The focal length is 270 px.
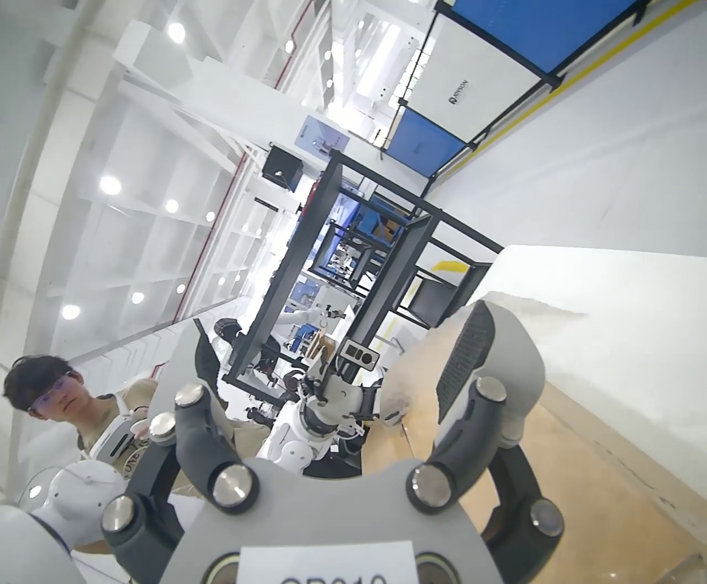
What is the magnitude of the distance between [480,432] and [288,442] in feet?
1.448

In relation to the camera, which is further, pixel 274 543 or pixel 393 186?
pixel 393 186

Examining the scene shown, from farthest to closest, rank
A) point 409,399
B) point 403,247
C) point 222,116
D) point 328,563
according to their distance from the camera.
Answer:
point 222,116
point 403,247
point 409,399
point 328,563

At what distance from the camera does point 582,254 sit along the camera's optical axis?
1.306ft

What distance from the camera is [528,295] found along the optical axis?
47.0cm

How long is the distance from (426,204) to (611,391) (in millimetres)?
550

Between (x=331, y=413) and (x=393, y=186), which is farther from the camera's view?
(x=393, y=186)

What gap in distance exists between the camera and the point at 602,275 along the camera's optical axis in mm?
351

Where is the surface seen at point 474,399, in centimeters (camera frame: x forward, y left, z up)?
(6.9, -3.3, -2.8)

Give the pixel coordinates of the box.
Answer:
[552,470]

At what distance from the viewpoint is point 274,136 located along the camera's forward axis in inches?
128.64

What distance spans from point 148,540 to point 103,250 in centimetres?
520.2

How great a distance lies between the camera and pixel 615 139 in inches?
45.29

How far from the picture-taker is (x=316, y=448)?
1.424 feet

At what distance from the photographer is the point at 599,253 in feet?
1.223

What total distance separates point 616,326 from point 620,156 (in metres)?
1.357

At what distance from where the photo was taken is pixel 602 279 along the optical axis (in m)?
0.348

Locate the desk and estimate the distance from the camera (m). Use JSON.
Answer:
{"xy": [618, 343], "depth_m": 0.291}

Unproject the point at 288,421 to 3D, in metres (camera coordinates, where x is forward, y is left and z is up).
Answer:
(0.438, 0.097, -0.211)
